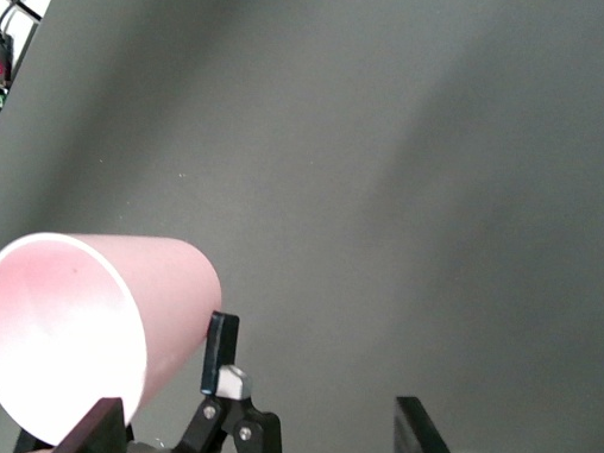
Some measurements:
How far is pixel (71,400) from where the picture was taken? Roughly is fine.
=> Measured from the camera, pixel (71,400) is 7 inches away.
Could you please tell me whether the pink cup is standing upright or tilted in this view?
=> The pink cup appears tilted, with its open end facing toward the lower left of the view.
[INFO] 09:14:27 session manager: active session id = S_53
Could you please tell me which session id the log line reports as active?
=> S_53
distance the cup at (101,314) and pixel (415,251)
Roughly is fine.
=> As the crow flies, the cup at (101,314) to pixel (415,251) is 16 inches.
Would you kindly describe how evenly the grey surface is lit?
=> The grey surface is unevenly lit, with soft, darker shadow bands across it.
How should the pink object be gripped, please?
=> Gently, without squeezing its sides
